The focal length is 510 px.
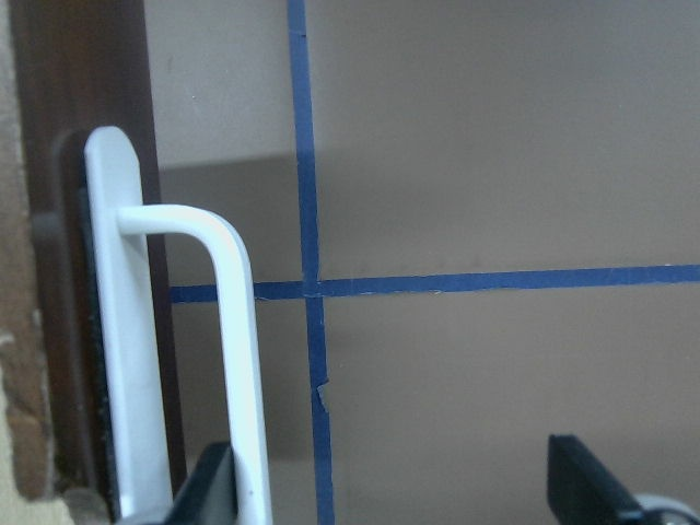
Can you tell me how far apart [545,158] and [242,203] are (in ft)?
0.556

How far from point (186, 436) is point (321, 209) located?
0.152 m

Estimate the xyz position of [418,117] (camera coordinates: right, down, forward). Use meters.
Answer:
(0.035, -0.078, 0.278)

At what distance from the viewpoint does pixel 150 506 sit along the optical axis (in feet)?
0.400

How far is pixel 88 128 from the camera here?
0.420 feet

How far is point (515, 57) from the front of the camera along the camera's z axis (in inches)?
10.83

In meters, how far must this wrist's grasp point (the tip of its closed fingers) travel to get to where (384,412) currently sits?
0.129

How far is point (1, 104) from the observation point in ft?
0.337

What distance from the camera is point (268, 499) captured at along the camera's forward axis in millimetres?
135

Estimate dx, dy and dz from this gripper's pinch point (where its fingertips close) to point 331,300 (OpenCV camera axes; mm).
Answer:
(-24, -37, 125)

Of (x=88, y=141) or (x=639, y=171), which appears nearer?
(x=88, y=141)

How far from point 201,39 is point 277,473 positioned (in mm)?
248

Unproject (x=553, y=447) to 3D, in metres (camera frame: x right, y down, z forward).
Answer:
(0.056, 0.053, 0.141)

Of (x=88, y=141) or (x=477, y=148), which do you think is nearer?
(x=88, y=141)

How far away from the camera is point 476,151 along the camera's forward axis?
0.912ft

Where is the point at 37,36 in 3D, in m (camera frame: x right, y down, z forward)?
(-0.071, -0.050, 0.112)

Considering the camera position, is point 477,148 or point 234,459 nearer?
point 234,459

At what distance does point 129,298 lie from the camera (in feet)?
0.415

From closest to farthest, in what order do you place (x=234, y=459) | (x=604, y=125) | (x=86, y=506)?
(x=86, y=506)
(x=234, y=459)
(x=604, y=125)

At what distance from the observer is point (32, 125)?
4.23 inches

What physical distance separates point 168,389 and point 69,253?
0.061 m

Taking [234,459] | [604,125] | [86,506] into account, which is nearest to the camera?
[86,506]

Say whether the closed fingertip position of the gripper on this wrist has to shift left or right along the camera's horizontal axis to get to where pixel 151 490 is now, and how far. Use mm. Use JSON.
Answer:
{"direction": "left", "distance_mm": 61}

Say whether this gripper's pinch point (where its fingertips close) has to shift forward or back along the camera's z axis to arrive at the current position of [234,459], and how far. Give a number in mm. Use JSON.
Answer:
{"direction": "back", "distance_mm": 27}

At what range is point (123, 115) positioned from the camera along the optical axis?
0.146m

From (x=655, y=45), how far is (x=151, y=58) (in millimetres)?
277

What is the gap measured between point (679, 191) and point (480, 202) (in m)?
0.108
